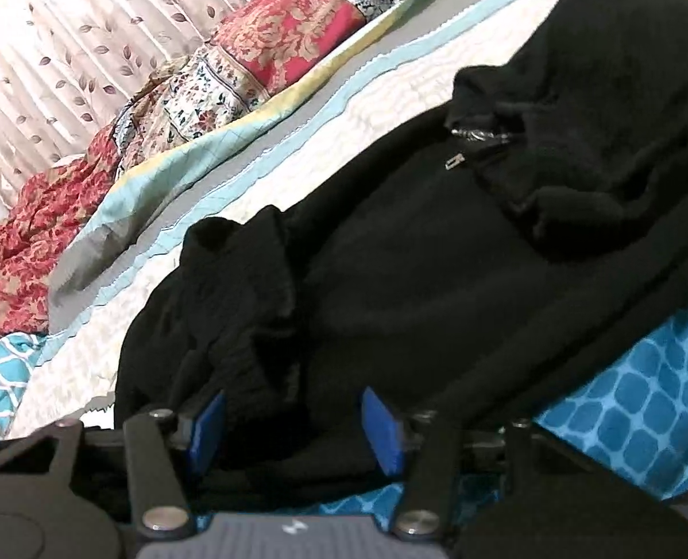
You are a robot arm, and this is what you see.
> Please tell me the depth of the zipper at pixel column 474, row 134 as seen from the camera. No need to be exact.
19 cm
> Report the depth value at the leaf-patterned curtain at pixel column 43, row 41. No need to be exact.
104 cm
> how about the spot at column 438, row 82, is it farther than 70 cm from the camera
Return a boolean.
false
> Work out how far the spot at column 2, row 466 is from the camera's viewpoint. No need to be exact.
6 cm
> What is the depth value of the ribbed cuffs at pixel column 243, row 275? No need to be exact.
20 cm
